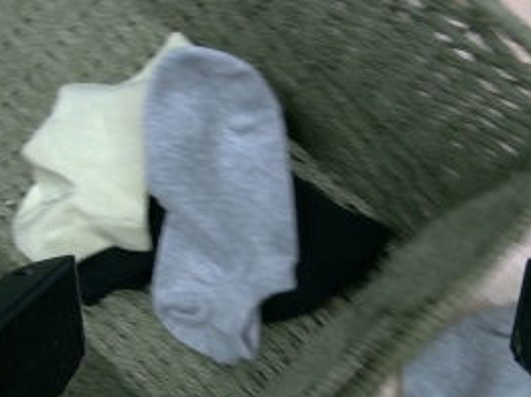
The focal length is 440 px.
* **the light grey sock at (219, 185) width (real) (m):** 0.06
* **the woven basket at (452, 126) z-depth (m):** 0.20
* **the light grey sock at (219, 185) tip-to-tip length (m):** 0.15
